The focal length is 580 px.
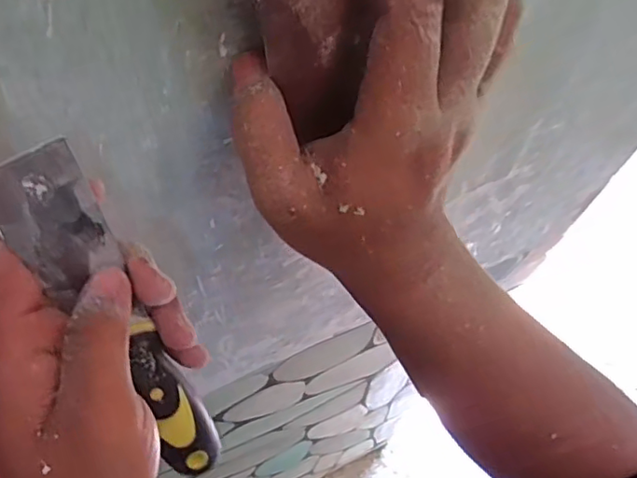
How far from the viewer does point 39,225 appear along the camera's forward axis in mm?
204

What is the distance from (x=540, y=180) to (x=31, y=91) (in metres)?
0.460

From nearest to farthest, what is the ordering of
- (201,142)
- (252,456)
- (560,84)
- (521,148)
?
(201,142), (560,84), (521,148), (252,456)

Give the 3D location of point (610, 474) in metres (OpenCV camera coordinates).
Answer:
(0.155, 0.127, 0.340)

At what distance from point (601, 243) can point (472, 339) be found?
168.1 cm

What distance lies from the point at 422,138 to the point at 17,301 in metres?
0.160

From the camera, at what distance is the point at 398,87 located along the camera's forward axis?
0.691 ft

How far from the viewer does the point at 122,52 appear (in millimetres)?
206

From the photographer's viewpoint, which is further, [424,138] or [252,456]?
[252,456]

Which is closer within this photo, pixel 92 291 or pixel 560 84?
pixel 92 291

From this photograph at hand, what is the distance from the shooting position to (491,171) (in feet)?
1.576

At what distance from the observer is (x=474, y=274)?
30.3 cm

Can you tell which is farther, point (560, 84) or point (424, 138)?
point (560, 84)

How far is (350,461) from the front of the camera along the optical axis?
1.472 metres

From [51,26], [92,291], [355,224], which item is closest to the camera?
[51,26]

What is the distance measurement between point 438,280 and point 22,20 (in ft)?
0.671

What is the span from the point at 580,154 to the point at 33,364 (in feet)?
1.620

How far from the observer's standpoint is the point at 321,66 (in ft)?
0.741

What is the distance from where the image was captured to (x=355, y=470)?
4.831 feet

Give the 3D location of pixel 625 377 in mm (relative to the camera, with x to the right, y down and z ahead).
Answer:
(865, 398, 1819)

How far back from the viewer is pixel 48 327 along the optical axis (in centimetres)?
20.3

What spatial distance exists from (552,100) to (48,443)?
392 millimetres

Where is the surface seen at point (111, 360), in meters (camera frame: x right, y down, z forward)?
(-0.073, 0.043, 0.197)
